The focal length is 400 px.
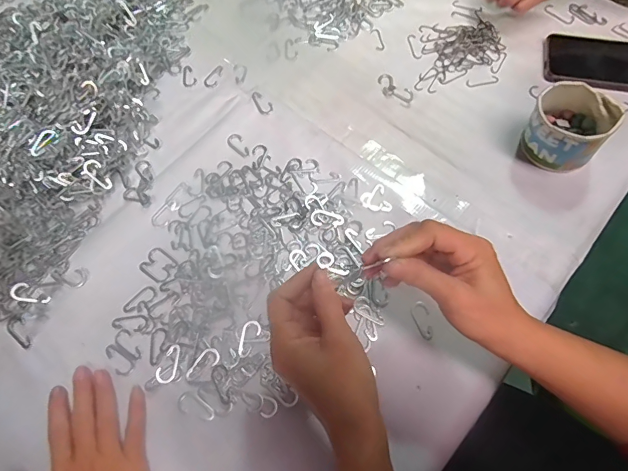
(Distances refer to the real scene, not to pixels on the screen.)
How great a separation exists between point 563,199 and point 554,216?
0.027m

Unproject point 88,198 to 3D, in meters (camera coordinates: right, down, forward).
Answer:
(-0.260, -0.043, 0.463)

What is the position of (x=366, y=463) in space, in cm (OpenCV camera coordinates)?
(3.2, 14.1, 24.8)

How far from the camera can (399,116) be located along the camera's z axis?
509 millimetres

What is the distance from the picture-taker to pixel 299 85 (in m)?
0.536

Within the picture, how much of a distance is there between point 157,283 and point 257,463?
8.01 inches

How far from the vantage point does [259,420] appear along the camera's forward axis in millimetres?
368

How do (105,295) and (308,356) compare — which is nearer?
(308,356)

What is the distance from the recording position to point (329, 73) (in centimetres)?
54.1

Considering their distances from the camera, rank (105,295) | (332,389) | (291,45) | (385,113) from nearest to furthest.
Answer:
1. (332,389)
2. (105,295)
3. (385,113)
4. (291,45)

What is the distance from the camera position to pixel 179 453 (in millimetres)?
358

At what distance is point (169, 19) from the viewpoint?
58.4cm

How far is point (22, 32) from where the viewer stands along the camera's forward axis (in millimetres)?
516

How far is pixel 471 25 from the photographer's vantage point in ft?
1.856

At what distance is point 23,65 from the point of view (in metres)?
0.486

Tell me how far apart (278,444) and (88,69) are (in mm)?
473

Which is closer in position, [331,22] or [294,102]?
[294,102]

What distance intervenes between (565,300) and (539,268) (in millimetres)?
1044

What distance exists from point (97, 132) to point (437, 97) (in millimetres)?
425

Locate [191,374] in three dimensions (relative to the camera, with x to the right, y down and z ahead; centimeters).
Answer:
(-11.7, 13.2, 38.3)

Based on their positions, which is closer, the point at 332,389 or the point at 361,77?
the point at 332,389

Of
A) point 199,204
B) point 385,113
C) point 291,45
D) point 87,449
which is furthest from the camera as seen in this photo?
point 291,45

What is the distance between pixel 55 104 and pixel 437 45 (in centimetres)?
49.2
